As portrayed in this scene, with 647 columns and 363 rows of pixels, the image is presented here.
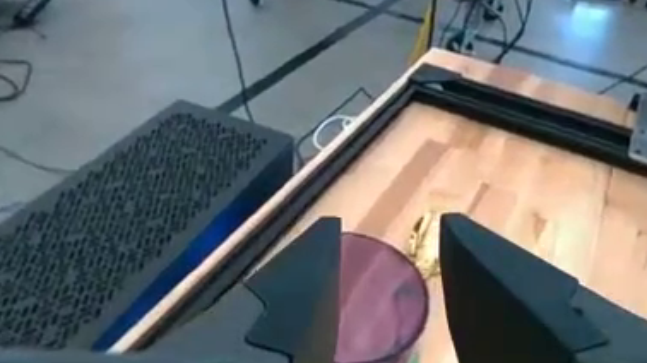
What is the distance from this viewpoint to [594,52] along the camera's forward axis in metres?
2.77

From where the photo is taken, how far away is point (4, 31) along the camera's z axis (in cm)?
248.3

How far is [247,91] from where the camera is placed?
2.21 meters

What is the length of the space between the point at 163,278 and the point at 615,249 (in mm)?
519

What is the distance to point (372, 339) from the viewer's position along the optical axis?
333mm

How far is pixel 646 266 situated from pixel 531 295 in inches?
22.03

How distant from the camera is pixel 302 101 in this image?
2.19 m

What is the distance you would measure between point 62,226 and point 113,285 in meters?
0.14

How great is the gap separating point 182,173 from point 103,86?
1.51 metres

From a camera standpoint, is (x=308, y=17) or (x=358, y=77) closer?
(x=358, y=77)

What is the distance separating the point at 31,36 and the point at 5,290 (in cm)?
217.9

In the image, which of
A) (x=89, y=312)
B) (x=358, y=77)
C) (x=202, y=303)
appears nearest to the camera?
(x=202, y=303)

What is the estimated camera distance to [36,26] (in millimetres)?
2554

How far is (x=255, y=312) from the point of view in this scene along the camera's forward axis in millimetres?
68

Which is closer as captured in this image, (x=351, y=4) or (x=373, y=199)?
(x=373, y=199)

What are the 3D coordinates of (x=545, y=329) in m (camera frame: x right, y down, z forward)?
(0.026, 0.017, 0.064)

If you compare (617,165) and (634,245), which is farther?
(617,165)

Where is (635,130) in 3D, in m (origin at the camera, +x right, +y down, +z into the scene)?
(0.405, -0.065, 0.698)

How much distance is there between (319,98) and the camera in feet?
7.24

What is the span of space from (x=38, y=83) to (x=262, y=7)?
1207 mm

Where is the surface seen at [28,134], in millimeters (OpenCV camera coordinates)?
(-1000, -162, 1901)

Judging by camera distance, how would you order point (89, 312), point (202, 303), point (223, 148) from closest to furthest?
1. point (202, 303)
2. point (89, 312)
3. point (223, 148)

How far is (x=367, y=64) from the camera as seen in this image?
245.8 centimetres
